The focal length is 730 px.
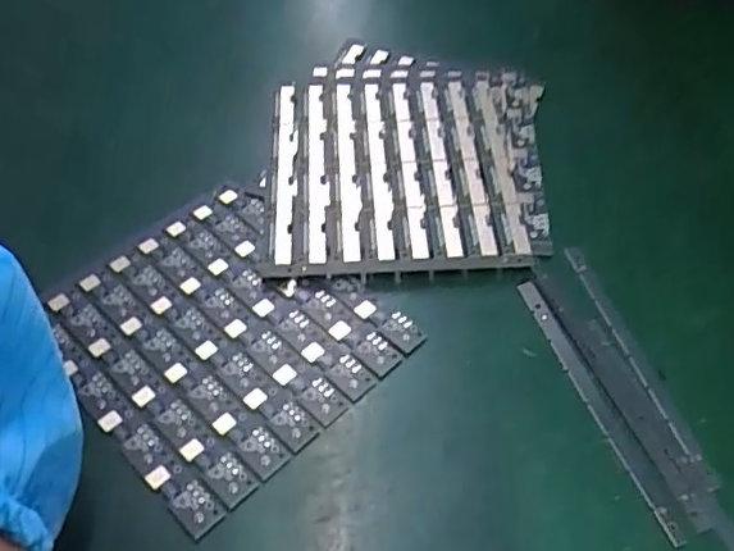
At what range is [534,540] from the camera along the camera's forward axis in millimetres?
205

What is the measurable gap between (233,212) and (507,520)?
150 mm

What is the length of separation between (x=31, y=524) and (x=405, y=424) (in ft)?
0.357

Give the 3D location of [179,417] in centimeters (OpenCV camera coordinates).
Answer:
(-5.8, 4.4, 22.5)

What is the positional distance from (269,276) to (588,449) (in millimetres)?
120

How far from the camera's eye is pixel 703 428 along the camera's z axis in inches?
8.90

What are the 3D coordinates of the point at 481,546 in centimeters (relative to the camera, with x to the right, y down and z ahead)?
(3.2, 7.6, 20.4)

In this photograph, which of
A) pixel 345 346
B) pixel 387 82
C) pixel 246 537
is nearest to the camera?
pixel 246 537

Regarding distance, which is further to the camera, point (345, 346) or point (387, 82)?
point (387, 82)

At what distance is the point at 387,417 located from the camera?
228mm

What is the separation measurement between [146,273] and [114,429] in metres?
0.061

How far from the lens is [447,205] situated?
0.891ft

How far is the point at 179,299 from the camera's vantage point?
0.828 ft

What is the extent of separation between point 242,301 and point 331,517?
82mm

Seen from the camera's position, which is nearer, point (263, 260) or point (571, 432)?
point (571, 432)

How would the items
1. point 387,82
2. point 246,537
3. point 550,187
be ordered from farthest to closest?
point 387,82 > point 550,187 > point 246,537

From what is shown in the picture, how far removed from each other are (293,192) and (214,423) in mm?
101

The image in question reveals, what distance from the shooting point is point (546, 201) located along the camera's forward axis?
28.0 cm

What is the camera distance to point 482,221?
0.881 ft

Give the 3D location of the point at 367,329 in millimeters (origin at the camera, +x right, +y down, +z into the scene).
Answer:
(0, 18, 245)

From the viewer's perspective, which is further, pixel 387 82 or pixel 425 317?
pixel 387 82

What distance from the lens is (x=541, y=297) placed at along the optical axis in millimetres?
253

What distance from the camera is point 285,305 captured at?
9.95 inches
